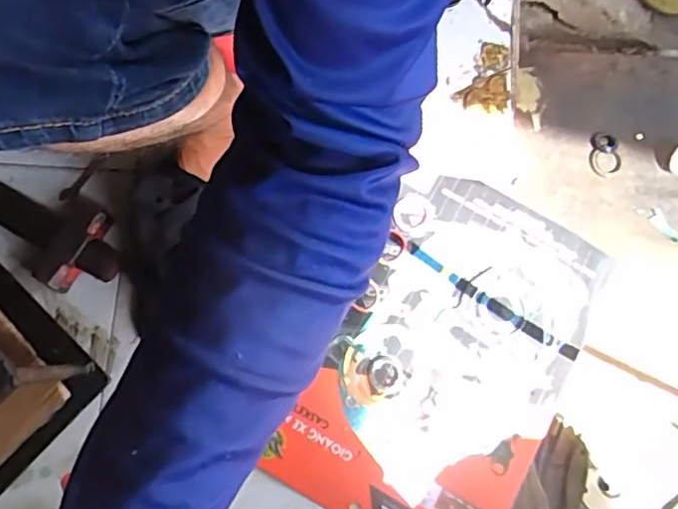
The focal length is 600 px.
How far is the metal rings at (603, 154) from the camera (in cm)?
76.2
